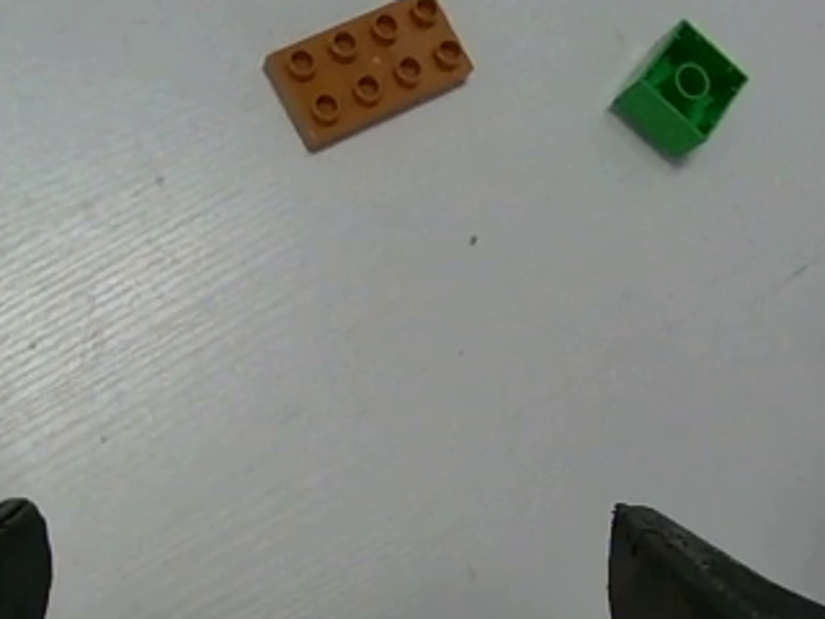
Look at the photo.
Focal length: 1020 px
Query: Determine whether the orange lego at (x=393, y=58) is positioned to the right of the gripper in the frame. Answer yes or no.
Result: yes
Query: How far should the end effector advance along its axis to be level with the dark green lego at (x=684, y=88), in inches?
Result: Something like 9.2 inches.
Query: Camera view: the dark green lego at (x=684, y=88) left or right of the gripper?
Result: Right, judging by the image.
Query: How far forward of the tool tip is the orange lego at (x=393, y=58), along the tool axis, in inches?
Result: Roughly 8.6 inches ahead of the tips.
